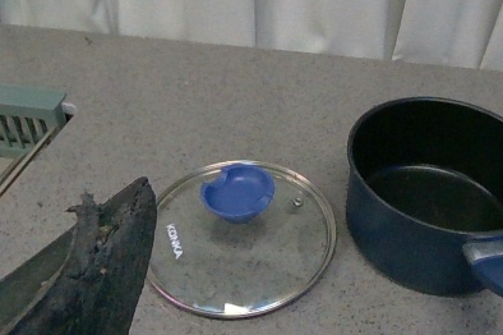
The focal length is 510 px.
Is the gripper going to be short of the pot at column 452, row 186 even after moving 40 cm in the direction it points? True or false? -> False
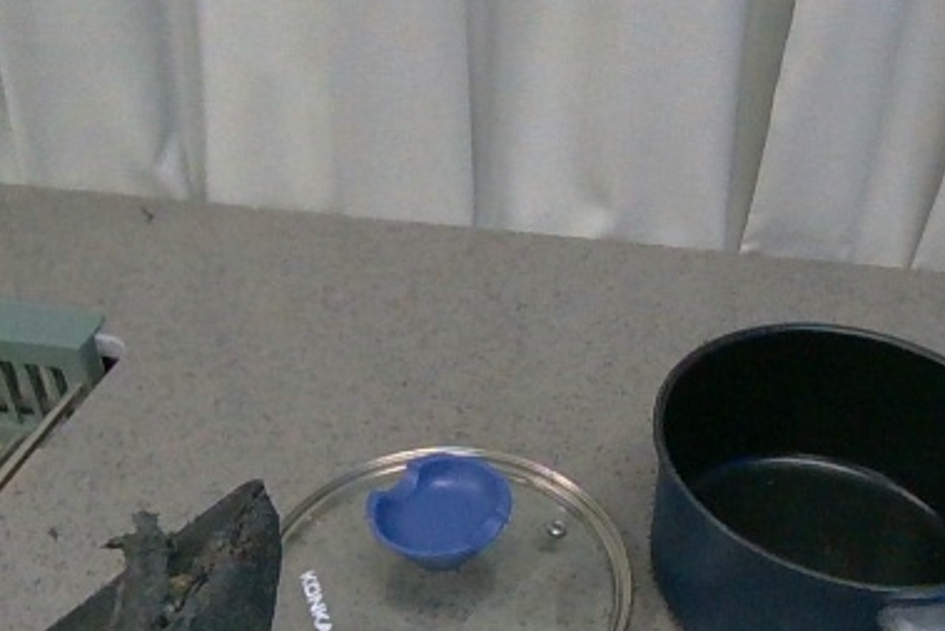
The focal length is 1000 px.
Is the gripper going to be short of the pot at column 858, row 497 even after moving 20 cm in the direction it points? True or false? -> True
